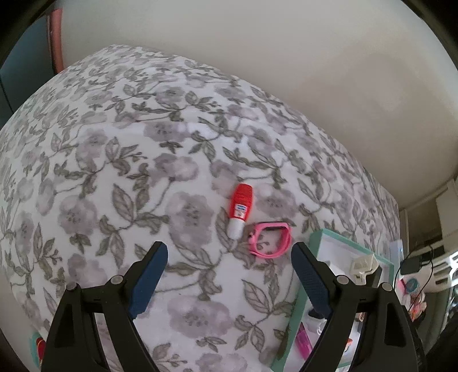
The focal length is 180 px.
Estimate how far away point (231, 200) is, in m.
0.241
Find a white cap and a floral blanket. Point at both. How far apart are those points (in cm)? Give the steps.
White cap: pixel (236, 225), depth ≈ 21.4 cm
Floral blanket: pixel (132, 150), depth ≈ 22.8 cm
Gap in the image plane ≈ 18.5 cm
Depth gap = 22.8 - 21.4 = 1.4 cm
Straight-line distance = √(gap in the image plane² + depth gap²) = √(18.5² + 1.4²) = 18.6 cm
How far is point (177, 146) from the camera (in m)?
0.255
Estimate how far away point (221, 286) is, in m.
0.192
